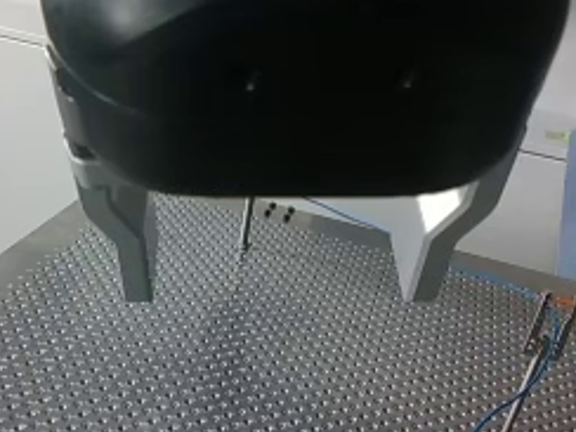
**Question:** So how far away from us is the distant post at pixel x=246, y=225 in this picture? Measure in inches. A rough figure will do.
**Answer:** The distant post at pixel x=246, y=225 lies at roughly 37 inches from the camera.

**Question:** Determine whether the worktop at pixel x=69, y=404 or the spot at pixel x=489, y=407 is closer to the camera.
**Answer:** Looking at the worktop at pixel x=69, y=404 and the spot at pixel x=489, y=407, what sits nearer the lens is the worktop at pixel x=69, y=404.

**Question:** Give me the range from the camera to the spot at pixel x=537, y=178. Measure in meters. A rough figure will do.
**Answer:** The spot at pixel x=537, y=178 lies at roughly 1.45 meters from the camera.

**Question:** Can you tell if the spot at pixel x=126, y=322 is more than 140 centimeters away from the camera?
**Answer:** No

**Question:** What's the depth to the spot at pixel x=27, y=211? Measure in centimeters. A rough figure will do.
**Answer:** The camera sees the spot at pixel x=27, y=211 at a depth of 183 centimeters.

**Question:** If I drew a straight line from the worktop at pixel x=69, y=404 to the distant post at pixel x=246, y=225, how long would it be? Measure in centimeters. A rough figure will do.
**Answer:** Between the worktop at pixel x=69, y=404 and the distant post at pixel x=246, y=225, the distance is 38 centimeters.

